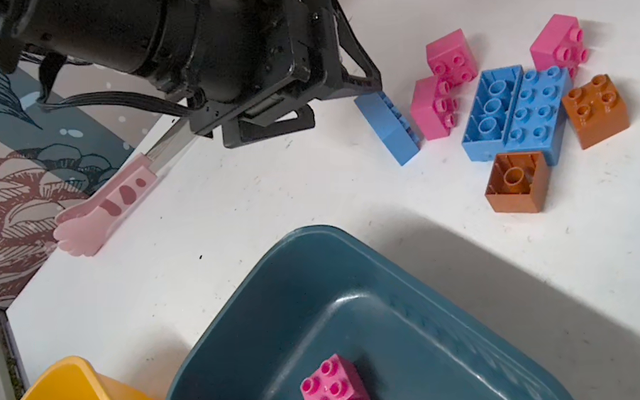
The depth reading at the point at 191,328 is 451 millimeters.
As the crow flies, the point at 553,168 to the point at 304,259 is 175 millimeters.
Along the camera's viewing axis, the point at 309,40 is 310 millimeters out.
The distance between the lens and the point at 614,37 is 322 millimeters.
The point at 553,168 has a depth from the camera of 298 millimeters.
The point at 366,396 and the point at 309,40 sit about 205 millimeters from each other.
